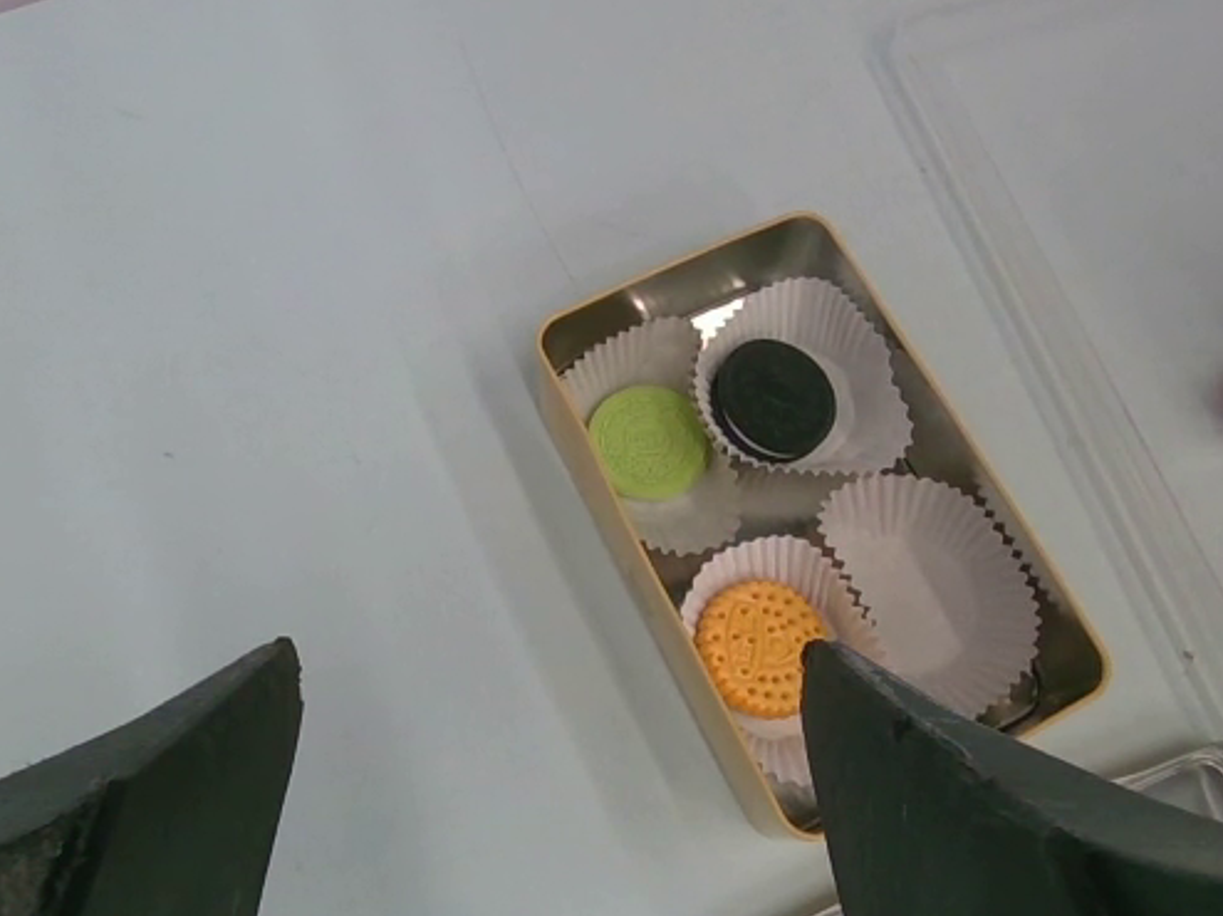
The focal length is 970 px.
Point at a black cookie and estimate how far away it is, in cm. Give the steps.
Position in the image: (773, 397)
Edge pixels: (719, 366), (826, 438)
Apparent size = sqrt((826 - 719)**2 + (438 - 366)**2) = 129 px
True size ~ 4.6 cm
Depth = focal length * true size / apparent size = 970 * 4.6 / 129 = 34.6 cm
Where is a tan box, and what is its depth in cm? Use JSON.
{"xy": [793, 248], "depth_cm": 34.7}
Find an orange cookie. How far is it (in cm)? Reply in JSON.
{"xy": [756, 627], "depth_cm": 32.8}
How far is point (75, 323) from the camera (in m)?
0.384
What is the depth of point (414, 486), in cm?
36.3
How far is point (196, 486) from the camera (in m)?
0.364
